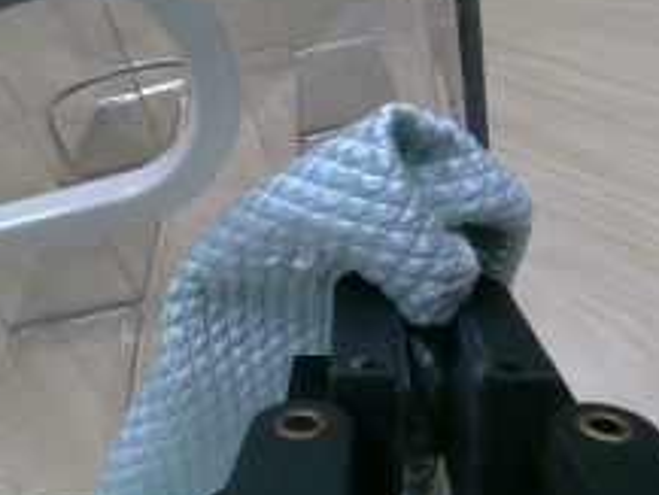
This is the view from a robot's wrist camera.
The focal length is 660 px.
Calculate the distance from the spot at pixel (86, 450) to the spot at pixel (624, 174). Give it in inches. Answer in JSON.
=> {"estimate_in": 7.5}
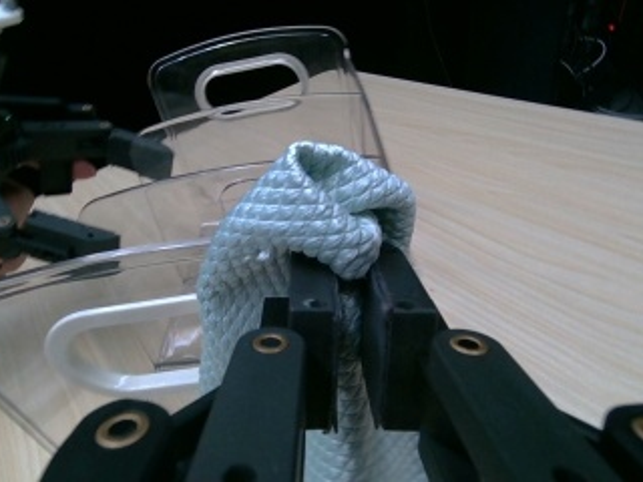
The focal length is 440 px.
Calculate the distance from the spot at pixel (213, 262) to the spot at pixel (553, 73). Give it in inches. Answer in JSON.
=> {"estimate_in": 67.4}
